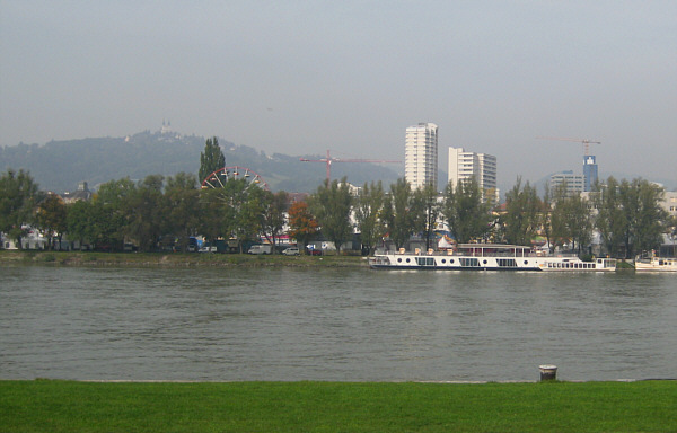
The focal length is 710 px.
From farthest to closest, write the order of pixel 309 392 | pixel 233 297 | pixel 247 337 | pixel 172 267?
pixel 172 267, pixel 233 297, pixel 247 337, pixel 309 392

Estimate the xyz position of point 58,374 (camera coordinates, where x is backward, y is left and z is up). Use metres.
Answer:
(-18.69, 7.40, -4.19)

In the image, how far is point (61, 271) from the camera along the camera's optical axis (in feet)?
205

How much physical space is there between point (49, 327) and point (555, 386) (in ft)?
69.7

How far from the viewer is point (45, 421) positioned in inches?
395

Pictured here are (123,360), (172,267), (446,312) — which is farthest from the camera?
(172,267)

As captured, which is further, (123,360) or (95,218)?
(95,218)

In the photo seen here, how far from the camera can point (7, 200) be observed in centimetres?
7788

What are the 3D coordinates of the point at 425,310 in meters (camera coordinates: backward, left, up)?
(-35.44, -4.38, -4.72)

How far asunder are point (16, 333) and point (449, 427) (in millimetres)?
20847

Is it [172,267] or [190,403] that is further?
[172,267]

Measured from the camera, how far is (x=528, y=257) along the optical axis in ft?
255

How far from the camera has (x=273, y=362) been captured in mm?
20750

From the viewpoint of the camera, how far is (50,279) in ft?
172

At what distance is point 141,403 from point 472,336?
17.6 metres

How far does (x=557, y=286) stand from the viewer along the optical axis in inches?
2110

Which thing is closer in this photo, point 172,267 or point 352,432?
point 352,432

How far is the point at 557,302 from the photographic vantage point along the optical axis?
40781mm

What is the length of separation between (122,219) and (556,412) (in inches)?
2892

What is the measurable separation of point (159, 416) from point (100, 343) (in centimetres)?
1465

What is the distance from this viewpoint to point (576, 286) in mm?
53812

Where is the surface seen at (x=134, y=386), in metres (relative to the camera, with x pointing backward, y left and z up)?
(-12.39, 3.57, -2.97)

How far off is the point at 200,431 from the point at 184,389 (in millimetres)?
2518
